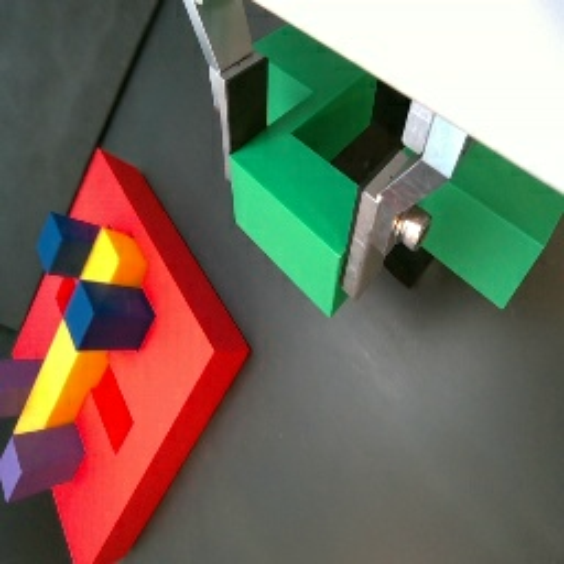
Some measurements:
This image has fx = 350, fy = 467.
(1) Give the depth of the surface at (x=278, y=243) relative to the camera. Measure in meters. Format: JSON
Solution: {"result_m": 0.158}
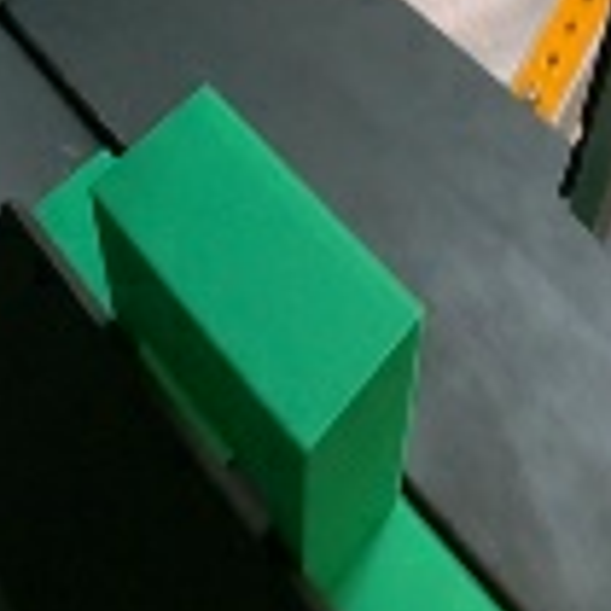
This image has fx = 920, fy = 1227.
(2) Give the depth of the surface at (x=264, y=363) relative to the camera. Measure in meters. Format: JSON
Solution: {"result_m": 0.161}
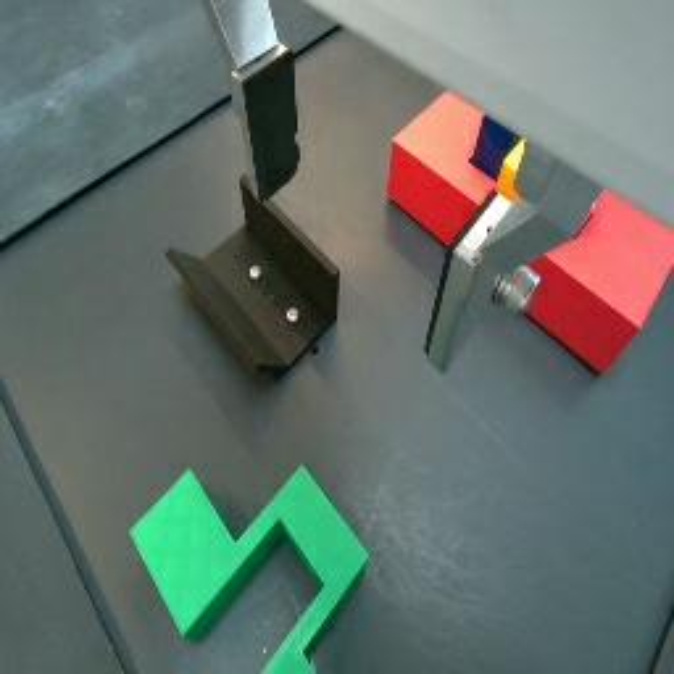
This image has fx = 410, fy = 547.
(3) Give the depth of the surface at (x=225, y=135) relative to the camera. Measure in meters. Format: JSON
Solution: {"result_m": 0.468}
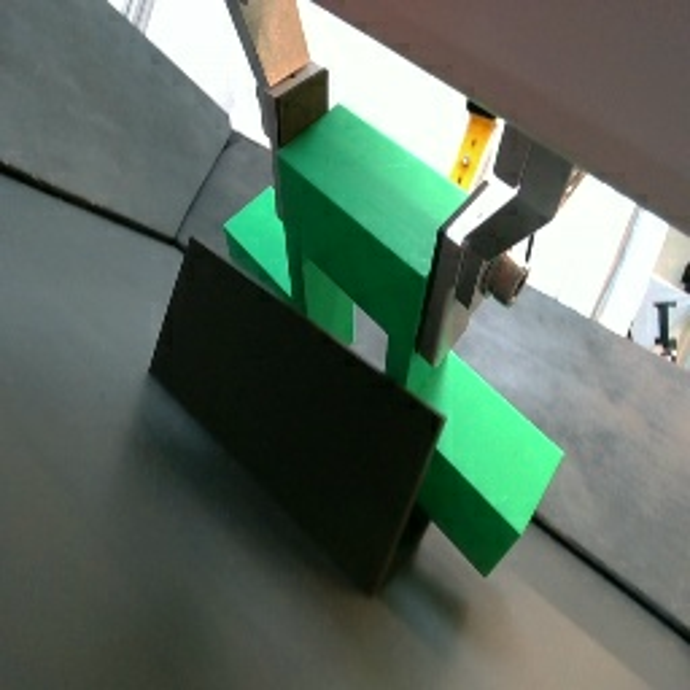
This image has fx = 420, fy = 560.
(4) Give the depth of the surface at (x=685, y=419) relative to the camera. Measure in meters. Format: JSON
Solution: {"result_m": 0.363}
